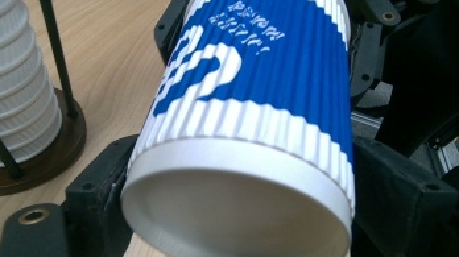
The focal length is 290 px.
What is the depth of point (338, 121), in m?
0.067
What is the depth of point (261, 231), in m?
0.068
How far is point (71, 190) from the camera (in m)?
0.066
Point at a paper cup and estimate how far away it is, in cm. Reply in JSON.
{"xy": [238, 195], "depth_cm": 5.9}
